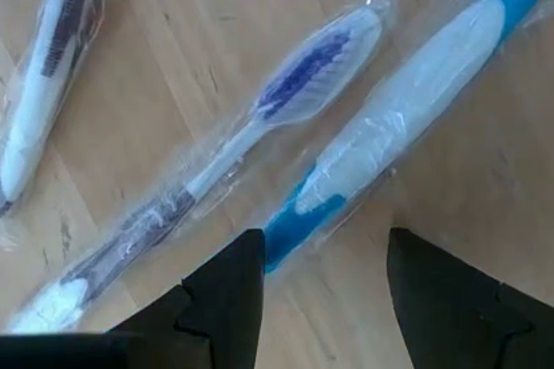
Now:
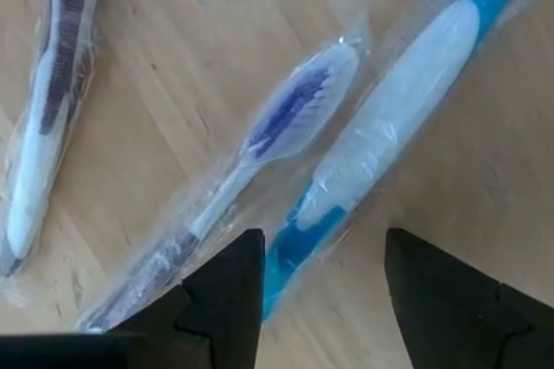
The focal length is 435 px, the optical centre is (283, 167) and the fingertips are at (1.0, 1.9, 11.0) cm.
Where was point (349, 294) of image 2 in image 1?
[342, 269]
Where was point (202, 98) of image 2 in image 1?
[214, 54]
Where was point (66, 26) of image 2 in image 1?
out of view
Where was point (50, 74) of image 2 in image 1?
[58, 12]
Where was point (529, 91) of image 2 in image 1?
out of view
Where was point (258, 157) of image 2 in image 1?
[267, 118]
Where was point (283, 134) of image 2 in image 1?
[295, 97]
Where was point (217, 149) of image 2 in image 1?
[225, 107]
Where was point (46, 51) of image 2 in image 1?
out of view
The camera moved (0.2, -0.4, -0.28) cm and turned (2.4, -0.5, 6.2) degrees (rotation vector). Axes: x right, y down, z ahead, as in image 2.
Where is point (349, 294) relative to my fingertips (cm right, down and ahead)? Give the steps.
In image 1: (342, 269)
Lens distortion: small
With the camera's turn undone = (342, 269) rotated by (-2.4, 0.5, -6.2) degrees = (358, 281)
Parallax in y = 281 - 294 = -13 px
Pixels from centre = 281 - 167 = 114 px
Depth = (focal length * move down - pixels from centre * move ahead) / parallax = (435 * (-0.4) - 114 * (-0.28)) / (-13) = (-174 - (-31.92)) / (-13) = -142.08 / (-13) = 10.9 cm
Right of the camera = (x - centre x) * depth / focal length = (349 - 283) * 10.9 / 435 = 1.7 cm
Down from the camera = (y - centre y) * depth / focal length = (294 - 167) * 10.9 / 435 = 3.2 cm
From the fingertips = (right, down, depth) - fingertips = (1.7, 3.2, 10.9) - (1.0, 1.9, 11.0) = (0.7, 1.3, -0.1) cm
If I closed now, would that point be between the fingertips? maybe
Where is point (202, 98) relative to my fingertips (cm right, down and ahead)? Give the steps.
In image 1: (214, 54)
Lens distortion: small
With the camera's turn undone = (214, 54) rotated by (-2.4, 0.5, -6.2) degrees = (208, 81)
Parallax in y = 81 - 98 = -17 px
Pixels from centre = 81 - 167 = -86 px
Depth = (focal length * move down - pixels from centre * move ahead) / parallax = (435 * (-0.4) - (-86) * (-0.28)) / (-17) = (-174 - 24.08) / (-17) = -198.08 / (-17) = 11.7 cm
Right of the camera = (x - centre x) * depth / focal length = (202 - 283) * 11.7 / 435 = -2.2 cm
Down from the camera = (y - centre y) * depth / focal length = (98 - 167) * 11.7 / 435 = -1.9 cm
From the fingertips = (right, down, depth) - fingertips = (-2.2, -1.9, 11.7) - (1.0, 1.9, 11.0) = (-3.2, -3.8, 0.7) cm
If I closed now, would that point be between the fingertips? no
